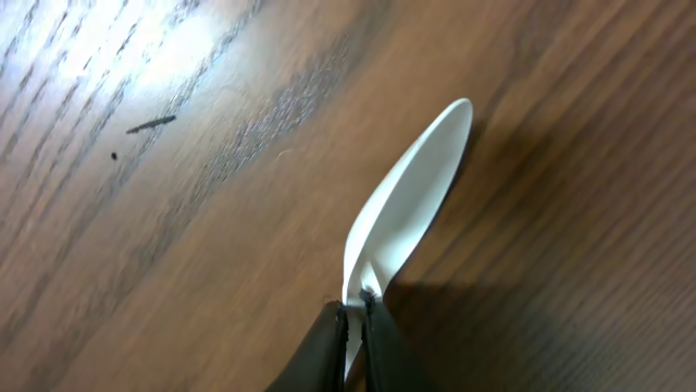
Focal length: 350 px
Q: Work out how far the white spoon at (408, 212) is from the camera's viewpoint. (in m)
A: 0.103 meters
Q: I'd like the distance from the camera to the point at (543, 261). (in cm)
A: 11.5 centimeters
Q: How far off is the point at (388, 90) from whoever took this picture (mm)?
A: 99 millimeters
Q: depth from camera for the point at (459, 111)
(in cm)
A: 9.9 centimeters
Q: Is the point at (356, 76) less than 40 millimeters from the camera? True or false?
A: false
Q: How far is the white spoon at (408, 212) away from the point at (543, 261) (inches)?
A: 2.0 inches
